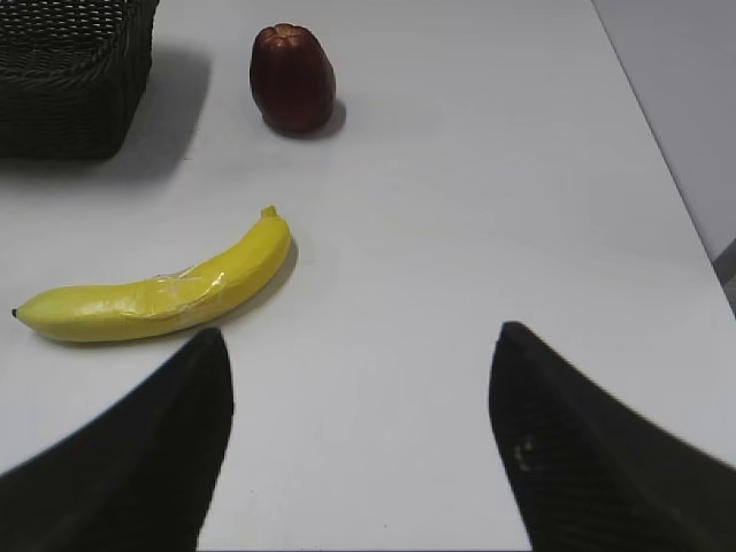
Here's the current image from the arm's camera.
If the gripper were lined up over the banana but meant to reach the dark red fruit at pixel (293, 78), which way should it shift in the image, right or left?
right
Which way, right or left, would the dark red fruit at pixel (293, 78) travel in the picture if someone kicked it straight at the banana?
left
